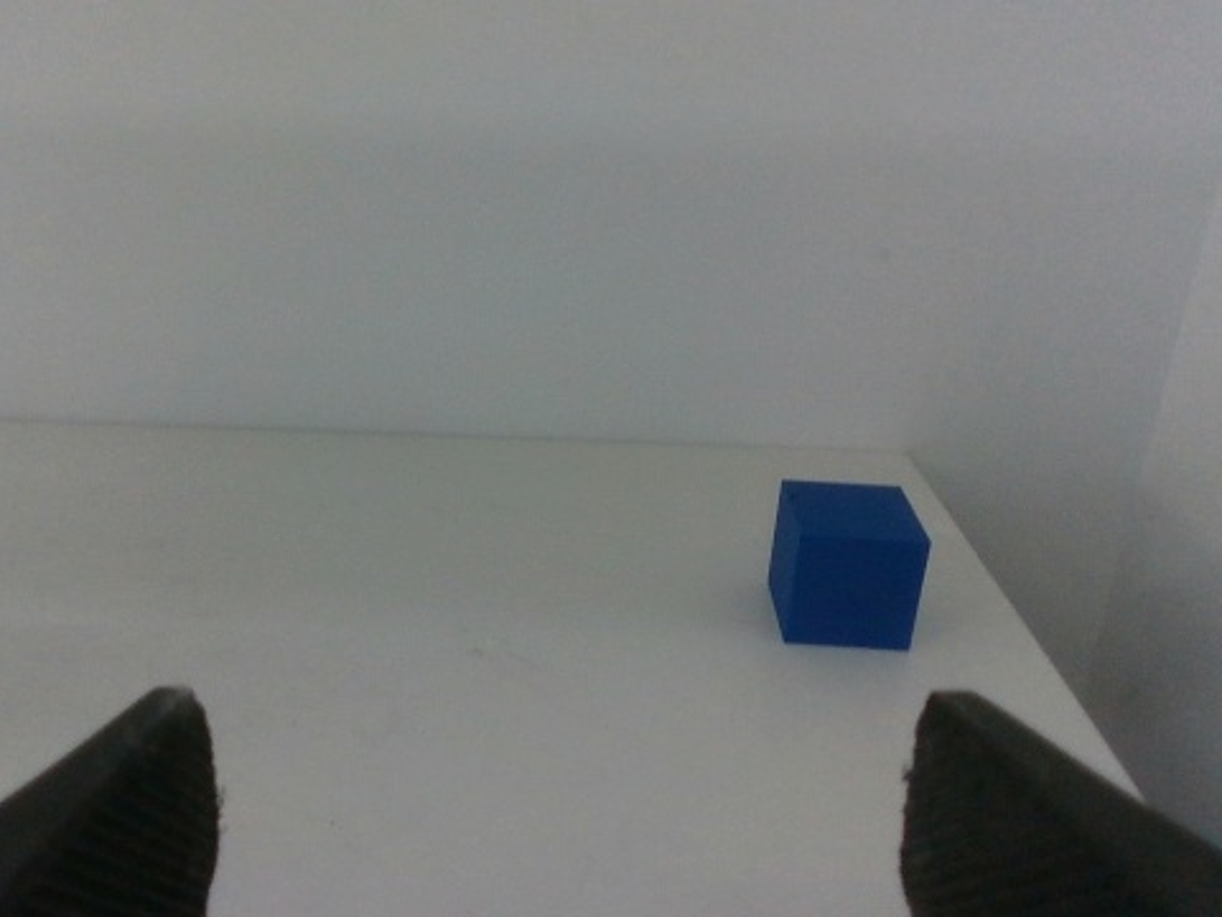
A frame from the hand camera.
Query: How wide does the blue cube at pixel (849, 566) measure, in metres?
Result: Around 0.061 metres
